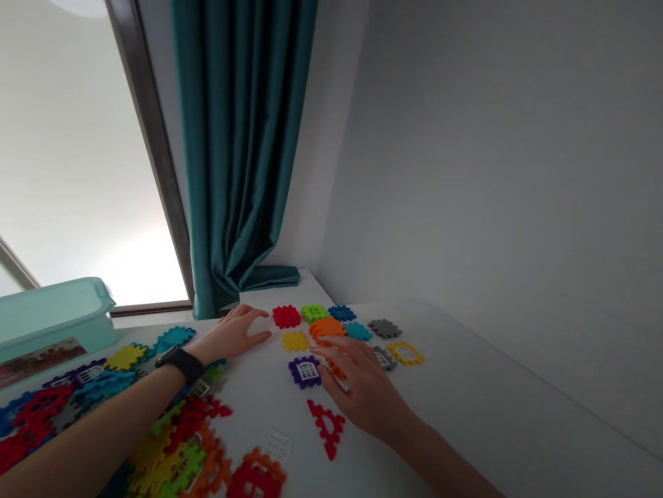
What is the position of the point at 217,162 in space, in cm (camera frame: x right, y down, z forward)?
(-36.0, -37.2, 62.5)

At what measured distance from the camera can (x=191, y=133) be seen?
0.551 metres

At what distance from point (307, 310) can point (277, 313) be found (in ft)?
0.235

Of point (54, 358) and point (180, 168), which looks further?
point (180, 168)

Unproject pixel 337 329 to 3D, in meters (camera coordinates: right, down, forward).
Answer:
(0.009, 0.208, 0.441)

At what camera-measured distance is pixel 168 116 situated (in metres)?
0.595

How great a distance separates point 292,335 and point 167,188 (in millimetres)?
838

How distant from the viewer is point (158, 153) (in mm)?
638

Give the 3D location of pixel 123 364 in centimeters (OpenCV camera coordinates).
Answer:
(-34.4, 26.1, 28.5)

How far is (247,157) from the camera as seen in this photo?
0.688 meters

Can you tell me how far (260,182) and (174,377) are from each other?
0.688m

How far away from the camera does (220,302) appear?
0.993 metres

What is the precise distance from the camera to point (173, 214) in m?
0.786

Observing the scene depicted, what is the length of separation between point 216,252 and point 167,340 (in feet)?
1.815

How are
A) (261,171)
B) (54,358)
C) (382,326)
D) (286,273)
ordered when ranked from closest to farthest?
(54,358) < (382,326) < (261,171) < (286,273)

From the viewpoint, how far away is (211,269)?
2.858ft

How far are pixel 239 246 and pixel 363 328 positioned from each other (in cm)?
58.4

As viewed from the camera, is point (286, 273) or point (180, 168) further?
point (286, 273)

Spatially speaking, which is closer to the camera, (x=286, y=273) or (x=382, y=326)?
(x=382, y=326)

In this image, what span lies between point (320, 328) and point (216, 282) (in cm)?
71.5

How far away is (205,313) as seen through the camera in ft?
3.204

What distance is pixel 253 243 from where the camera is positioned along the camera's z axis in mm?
1005

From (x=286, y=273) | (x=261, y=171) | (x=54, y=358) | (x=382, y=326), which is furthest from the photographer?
(x=286, y=273)
